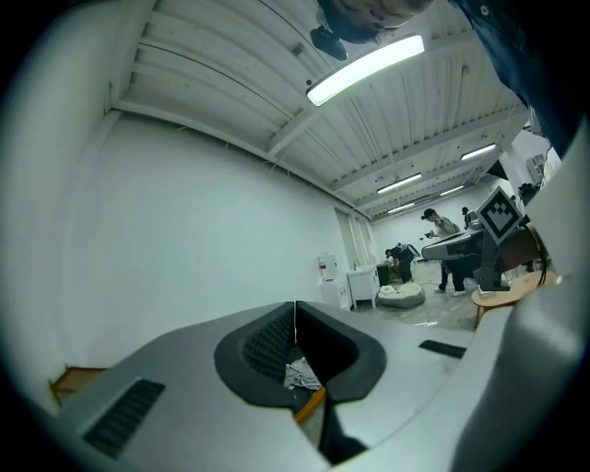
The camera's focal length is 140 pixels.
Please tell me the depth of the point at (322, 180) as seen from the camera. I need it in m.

3.17

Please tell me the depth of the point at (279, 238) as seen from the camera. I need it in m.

1.88

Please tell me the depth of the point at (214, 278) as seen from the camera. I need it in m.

1.12

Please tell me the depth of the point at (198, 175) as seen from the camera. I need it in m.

1.25

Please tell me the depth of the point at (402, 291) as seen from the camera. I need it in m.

2.40

